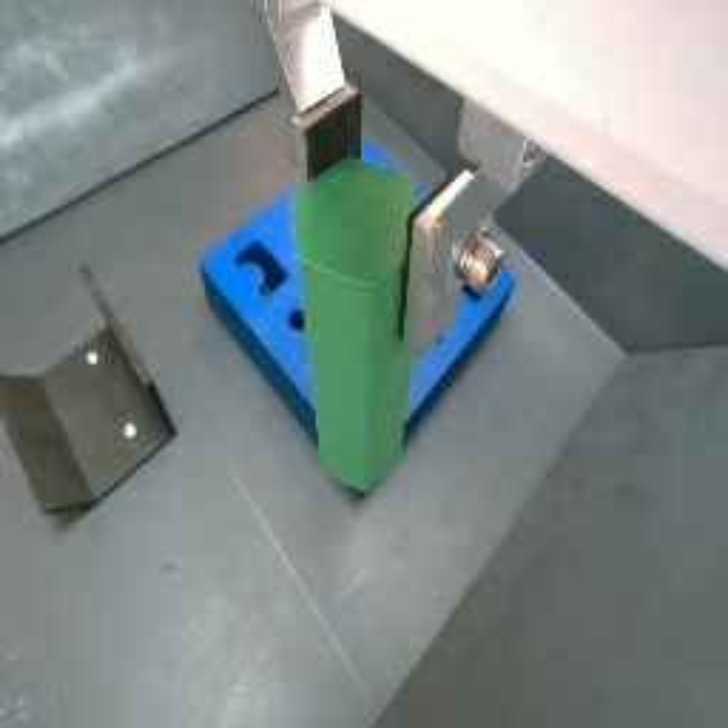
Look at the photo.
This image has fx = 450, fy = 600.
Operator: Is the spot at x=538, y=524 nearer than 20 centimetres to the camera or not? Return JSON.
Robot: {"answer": false}
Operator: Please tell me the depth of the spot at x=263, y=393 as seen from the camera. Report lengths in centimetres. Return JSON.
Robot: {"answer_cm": 43.6}
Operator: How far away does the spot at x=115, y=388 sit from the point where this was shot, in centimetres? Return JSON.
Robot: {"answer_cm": 41.8}
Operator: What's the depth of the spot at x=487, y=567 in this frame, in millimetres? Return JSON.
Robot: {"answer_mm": 378}
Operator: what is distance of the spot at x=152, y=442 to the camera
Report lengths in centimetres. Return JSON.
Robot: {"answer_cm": 40.0}
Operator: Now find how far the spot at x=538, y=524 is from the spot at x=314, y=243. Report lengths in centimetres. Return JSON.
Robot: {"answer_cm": 33.8}
